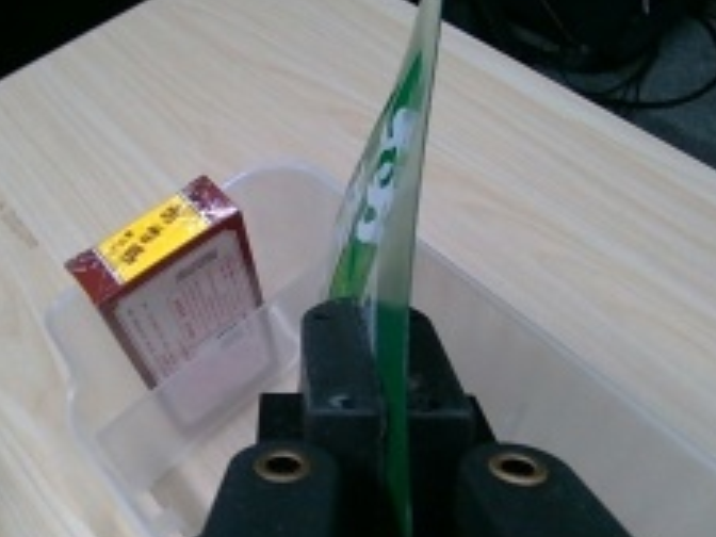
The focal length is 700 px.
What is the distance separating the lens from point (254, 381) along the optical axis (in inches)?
12.64

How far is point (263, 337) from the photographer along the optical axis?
305mm

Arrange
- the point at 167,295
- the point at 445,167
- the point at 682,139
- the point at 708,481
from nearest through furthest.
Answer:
1. the point at 708,481
2. the point at 167,295
3. the point at 445,167
4. the point at 682,139

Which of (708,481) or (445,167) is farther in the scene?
(445,167)

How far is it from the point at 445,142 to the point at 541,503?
379mm

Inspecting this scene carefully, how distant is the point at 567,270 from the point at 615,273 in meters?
0.023

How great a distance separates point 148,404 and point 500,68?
320 millimetres

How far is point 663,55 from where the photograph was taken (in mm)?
1460

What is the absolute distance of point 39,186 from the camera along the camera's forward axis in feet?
1.399

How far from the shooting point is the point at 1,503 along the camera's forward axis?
306mm

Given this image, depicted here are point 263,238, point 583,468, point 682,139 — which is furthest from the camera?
point 682,139

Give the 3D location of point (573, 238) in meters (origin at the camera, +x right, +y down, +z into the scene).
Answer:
(0.113, -0.016, 0.381)

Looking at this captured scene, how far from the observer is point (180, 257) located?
233mm

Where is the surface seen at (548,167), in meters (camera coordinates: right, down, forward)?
(0.107, -0.057, 0.411)

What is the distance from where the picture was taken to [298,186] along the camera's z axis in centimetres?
30.2

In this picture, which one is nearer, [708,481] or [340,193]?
[708,481]

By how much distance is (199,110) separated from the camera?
1.512ft

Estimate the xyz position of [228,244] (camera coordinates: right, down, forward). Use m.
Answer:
(-0.047, -0.009, 0.247)

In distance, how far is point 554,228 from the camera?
1.265 feet

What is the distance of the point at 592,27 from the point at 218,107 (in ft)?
3.599

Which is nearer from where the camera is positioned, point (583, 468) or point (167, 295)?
point (167, 295)

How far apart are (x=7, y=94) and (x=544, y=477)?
51.7cm

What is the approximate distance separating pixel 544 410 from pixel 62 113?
378 mm
